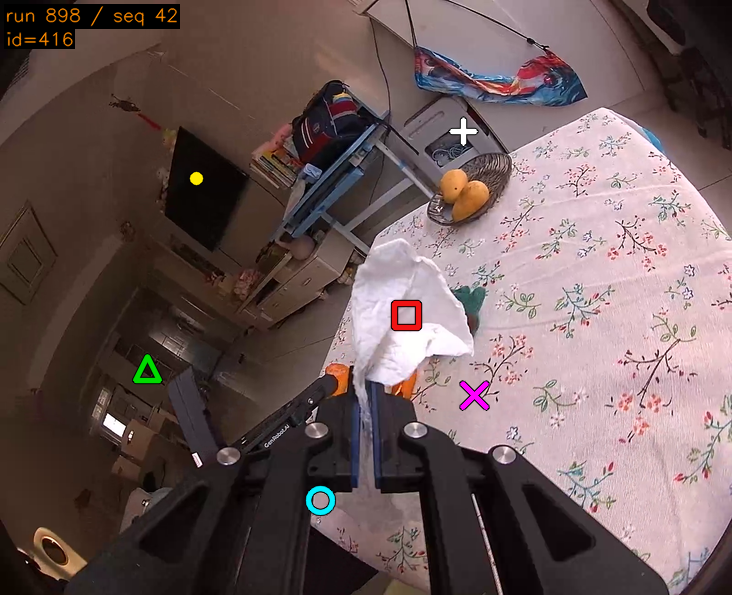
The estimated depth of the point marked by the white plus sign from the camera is 95.8 centimeters.
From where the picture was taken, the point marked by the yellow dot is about 176.5 centimeters away.
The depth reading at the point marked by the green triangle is 371.9 centimeters.
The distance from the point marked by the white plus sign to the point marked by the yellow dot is 194.3 centimeters.
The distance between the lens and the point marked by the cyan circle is 23.8 centimeters.
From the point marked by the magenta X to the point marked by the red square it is 12.0 centimeters.
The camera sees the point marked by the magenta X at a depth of 19.7 centimeters.
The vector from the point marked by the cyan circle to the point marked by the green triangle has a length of 518.9 centimeters.
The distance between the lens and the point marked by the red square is 11.9 centimeters.
